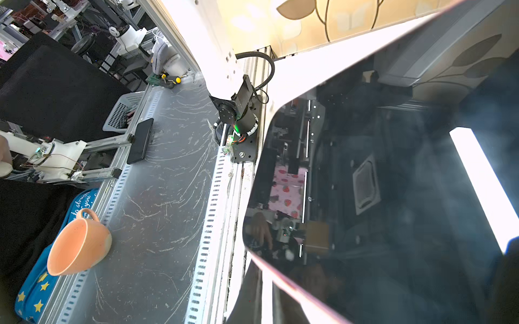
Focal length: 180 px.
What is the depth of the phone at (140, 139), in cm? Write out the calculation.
Actual size ≈ 16.5 cm
Edges: (134, 162), (146, 119)
Size in pixels = √((146 - 134)² + (162 - 119)²) = 45 px
Distance = focal length · actual size / size in pixels = 180 · 16.5 / 45 = 66.0 cm
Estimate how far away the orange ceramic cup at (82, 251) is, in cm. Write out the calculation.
Actual size ≈ 11.9 cm
Edges: (60, 233), (96, 263)
Size in pixels = √((96 - 60)² + (263 - 233)²) = 47 px
Distance = focal length · actual size / size in pixels = 180 · 11.9 / 47 = 45.6 cm
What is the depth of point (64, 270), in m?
0.406
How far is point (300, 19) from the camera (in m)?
0.529
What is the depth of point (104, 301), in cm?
42.6
